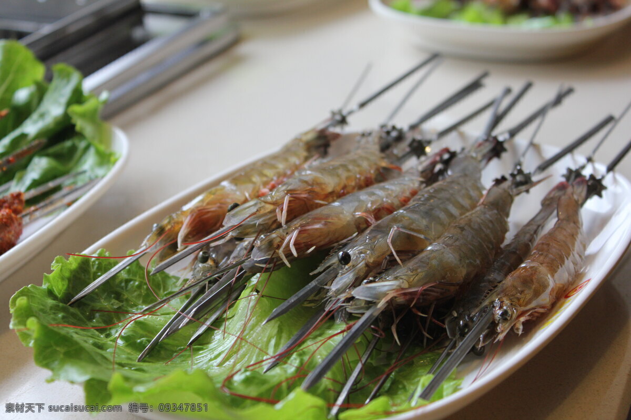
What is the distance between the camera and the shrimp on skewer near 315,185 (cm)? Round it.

Around 50 cm

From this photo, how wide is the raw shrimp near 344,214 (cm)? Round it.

Around 2 cm

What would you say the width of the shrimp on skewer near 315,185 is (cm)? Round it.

Around 2 cm

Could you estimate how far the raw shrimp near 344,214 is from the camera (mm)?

Around 474 mm

